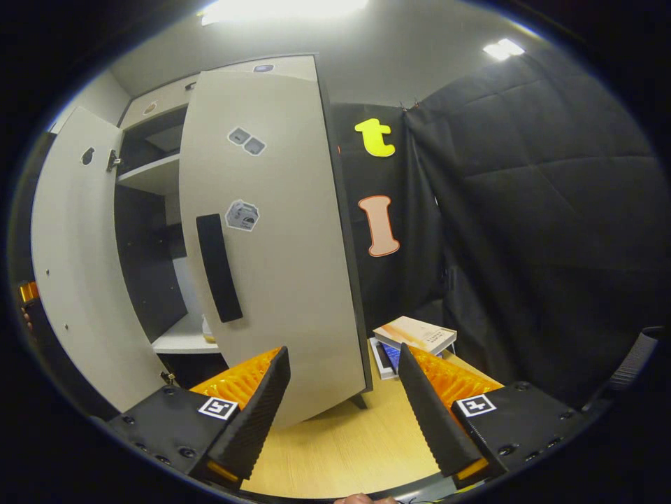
Hey, which is nearer the camera, the surface at [409, 162] or the surface at [238, 210]? surface at [238, 210]
Give me the depth of the surface at [336, 315]. Report lengths in mm. Digits only. 376
Distance between the surface at [384, 384] and the surface at [428, 106] please
Report lengths in mm. Digits only. 1447
Is the surface at [412, 197] at less than 2300 millimeters from the camera? (Y/N) Y
